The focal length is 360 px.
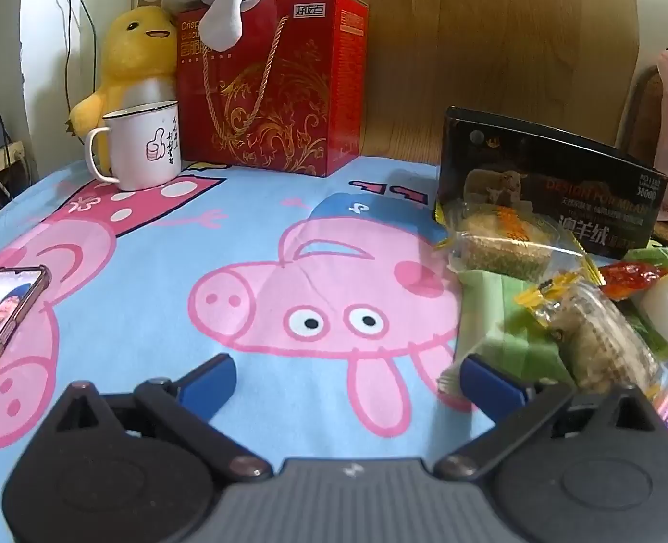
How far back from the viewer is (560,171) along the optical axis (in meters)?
0.22

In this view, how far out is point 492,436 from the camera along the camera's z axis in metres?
0.07

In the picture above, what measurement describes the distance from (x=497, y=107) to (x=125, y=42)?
1.490 ft

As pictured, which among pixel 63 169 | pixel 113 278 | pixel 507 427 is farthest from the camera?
pixel 63 169

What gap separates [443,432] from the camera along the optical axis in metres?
0.12

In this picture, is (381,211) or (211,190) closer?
(381,211)

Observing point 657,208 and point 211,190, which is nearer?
point 657,208

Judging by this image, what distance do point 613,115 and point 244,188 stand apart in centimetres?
46.2

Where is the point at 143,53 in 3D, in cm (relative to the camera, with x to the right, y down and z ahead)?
(-21.9, -24.5, 30.7)

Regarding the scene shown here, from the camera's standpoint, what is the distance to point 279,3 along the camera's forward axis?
0.890 ft

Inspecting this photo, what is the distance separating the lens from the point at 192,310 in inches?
7.05

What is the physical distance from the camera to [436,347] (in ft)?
0.53

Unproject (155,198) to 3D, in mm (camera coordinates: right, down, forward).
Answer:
(-169, -68, 303)

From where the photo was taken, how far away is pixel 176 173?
13.79 inches

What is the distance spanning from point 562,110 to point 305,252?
0.38 meters

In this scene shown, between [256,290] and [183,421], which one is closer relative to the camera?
[183,421]

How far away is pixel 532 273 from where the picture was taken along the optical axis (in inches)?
7.27

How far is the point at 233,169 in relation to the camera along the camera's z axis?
0.37 m

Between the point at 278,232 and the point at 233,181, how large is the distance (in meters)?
0.12

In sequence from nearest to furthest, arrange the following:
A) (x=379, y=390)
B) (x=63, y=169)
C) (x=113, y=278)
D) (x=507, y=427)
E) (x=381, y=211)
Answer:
1. (x=507, y=427)
2. (x=379, y=390)
3. (x=113, y=278)
4. (x=381, y=211)
5. (x=63, y=169)

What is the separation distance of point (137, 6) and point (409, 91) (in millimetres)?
395

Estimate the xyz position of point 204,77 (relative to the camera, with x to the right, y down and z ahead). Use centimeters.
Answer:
(-14.6, -21.4, 33.7)
